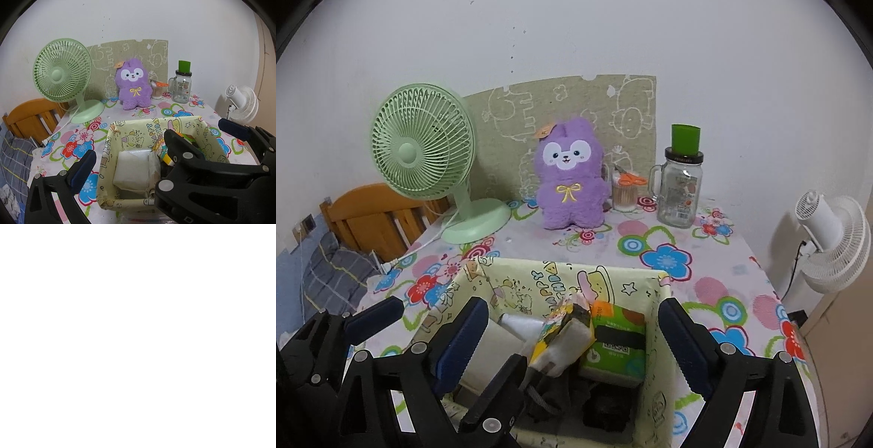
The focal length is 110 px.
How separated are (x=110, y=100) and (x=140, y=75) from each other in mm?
203

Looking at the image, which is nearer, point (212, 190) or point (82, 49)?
point (212, 190)

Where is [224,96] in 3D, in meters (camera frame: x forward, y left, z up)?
(0.612, -0.662, 0.188)

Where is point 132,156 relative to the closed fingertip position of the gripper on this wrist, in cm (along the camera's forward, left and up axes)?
(5.4, 1.1, -3.1)

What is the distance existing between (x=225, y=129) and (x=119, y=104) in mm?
414

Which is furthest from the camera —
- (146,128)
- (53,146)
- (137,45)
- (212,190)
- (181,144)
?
(137,45)

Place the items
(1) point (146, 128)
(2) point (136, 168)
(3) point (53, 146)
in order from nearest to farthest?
(2) point (136, 168), (1) point (146, 128), (3) point (53, 146)

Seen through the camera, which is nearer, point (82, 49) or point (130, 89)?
point (82, 49)

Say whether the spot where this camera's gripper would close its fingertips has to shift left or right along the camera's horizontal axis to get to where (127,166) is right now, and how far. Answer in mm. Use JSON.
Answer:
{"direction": "left", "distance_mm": 19}

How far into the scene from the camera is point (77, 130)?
0.335m

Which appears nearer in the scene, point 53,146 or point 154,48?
point 53,146

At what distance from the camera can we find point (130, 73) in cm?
38.7

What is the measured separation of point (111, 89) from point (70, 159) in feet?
1.230

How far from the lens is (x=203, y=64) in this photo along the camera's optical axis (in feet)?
1.526

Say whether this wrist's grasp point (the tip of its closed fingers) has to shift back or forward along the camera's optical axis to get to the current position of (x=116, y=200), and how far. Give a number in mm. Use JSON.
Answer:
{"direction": "back", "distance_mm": 37}

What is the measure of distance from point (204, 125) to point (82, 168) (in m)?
0.215

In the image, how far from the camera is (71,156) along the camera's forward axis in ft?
0.817

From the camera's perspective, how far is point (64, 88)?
0.248m

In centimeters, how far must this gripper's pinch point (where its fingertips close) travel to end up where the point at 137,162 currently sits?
6.1

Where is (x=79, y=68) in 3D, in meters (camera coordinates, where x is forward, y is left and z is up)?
(0.241, 0.171, 0.149)

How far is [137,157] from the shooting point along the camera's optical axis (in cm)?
19.0

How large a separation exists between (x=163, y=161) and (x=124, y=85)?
0.319m

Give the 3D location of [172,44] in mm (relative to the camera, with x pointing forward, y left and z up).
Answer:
(397, -161, 365)

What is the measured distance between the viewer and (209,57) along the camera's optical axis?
1.429 feet

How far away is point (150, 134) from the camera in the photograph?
0.716 feet

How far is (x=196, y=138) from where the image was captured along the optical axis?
8.33 inches

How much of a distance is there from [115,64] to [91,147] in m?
0.368
